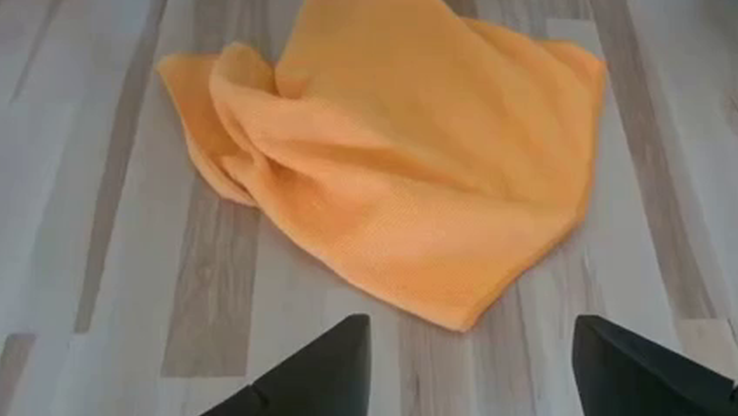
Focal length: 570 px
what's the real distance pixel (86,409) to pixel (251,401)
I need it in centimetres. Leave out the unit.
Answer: 28.9
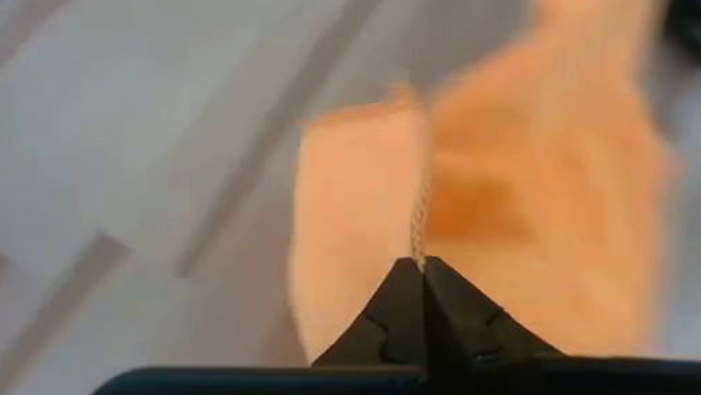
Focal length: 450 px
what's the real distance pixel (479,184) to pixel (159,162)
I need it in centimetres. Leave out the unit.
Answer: 17.0
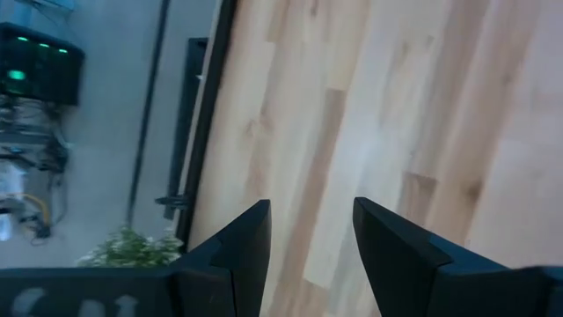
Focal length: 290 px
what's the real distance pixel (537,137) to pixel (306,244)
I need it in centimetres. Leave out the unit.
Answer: 29.3
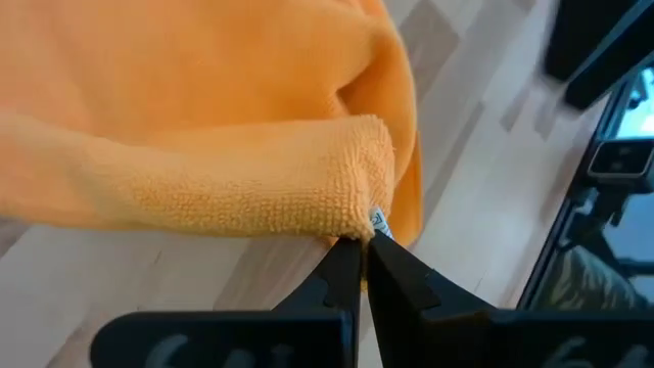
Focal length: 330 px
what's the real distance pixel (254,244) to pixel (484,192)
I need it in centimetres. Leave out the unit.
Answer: 19.2
